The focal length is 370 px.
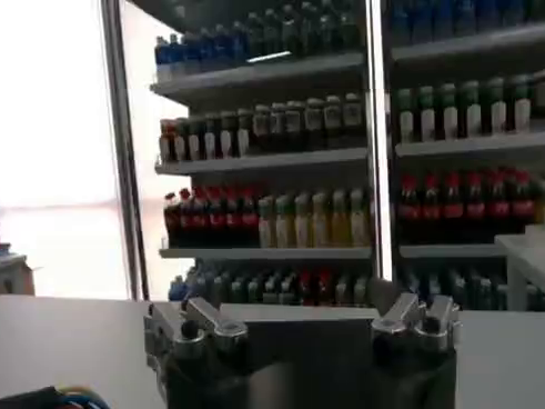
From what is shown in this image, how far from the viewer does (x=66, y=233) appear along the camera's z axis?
8.661ft

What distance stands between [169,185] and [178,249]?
87.0 centimetres

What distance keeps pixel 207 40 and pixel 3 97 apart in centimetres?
198.4

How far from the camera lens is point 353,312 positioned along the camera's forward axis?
1.977 feet

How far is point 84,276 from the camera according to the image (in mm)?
2632

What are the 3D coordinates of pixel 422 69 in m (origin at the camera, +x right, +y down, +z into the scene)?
(0.564, -0.506, 1.361)

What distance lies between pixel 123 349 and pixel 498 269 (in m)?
1.327

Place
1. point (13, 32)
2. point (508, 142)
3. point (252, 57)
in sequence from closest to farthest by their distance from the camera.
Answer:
point (508, 142) < point (252, 57) < point (13, 32)

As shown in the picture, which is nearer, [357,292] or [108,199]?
[357,292]

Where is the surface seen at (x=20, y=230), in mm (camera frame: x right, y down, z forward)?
(-1853, 193, 2766)

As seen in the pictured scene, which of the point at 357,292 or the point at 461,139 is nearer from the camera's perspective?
the point at 461,139

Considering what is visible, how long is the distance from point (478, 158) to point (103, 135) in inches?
86.60

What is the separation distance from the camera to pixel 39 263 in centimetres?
274.4

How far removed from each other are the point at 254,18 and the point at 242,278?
105.8 cm

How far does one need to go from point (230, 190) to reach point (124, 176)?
1.104 metres

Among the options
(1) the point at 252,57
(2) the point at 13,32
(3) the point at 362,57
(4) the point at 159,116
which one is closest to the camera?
(3) the point at 362,57

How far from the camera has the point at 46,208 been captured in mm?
2670

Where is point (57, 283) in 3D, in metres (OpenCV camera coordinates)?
(-1.563, 0.577, 2.714)

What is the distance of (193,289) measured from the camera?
5.099ft

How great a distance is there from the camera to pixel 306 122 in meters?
1.405

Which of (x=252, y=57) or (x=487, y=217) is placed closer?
(x=487, y=217)

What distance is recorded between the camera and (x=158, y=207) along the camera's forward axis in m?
2.365

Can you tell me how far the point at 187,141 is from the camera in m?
1.569
